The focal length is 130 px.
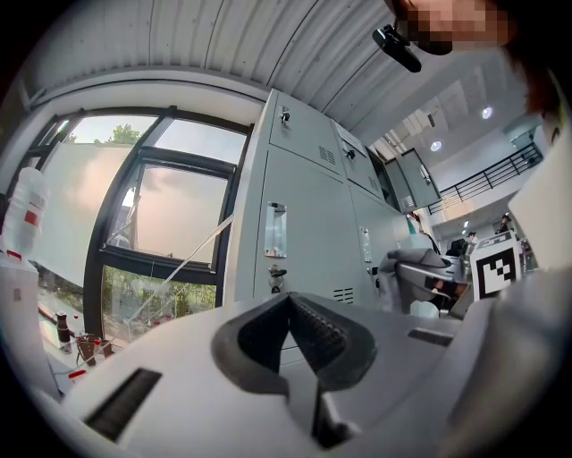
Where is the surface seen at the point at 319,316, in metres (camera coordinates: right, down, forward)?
(0.018, 0.052, 0.070)

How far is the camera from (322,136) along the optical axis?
467 millimetres

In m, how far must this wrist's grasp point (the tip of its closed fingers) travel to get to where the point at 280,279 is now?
0.124

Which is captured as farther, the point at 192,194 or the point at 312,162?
the point at 192,194

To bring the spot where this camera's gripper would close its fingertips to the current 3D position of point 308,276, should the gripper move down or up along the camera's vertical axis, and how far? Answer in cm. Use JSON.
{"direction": "down", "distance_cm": 4.3}

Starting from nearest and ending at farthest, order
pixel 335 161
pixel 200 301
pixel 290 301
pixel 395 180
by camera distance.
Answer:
pixel 290 301 < pixel 335 161 < pixel 395 180 < pixel 200 301

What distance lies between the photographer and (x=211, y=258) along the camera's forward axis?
33.41 inches

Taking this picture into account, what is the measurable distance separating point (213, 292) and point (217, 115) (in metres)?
1.797

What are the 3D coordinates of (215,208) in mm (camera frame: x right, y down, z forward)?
(-600, -156, 1027)

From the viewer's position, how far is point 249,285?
20.0 centimetres

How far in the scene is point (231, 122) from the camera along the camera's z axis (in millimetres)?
1266

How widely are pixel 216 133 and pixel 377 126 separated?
196.9 cm

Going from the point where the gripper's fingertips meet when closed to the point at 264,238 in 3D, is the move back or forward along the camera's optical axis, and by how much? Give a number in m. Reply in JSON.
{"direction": "forward", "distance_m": 0.126}

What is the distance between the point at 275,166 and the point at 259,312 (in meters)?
0.301

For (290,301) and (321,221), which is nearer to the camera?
(290,301)

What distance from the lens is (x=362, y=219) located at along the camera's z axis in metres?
0.407

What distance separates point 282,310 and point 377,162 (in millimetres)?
1124

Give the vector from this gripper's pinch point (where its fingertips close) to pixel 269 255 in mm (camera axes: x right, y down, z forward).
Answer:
(-41, -5, 121)

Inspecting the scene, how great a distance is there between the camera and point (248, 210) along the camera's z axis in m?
0.238

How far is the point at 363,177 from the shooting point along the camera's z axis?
20.44 inches

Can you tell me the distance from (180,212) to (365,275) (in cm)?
123.6

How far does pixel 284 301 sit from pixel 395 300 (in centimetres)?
22.7

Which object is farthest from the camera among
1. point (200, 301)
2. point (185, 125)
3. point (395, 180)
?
point (185, 125)

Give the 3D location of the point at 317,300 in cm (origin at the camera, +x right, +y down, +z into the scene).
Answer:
(2.1, 5.4, 9.2)

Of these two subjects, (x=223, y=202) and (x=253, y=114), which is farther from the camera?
(x=253, y=114)

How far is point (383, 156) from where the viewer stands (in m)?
4.561

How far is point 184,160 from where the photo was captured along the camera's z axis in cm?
87.8
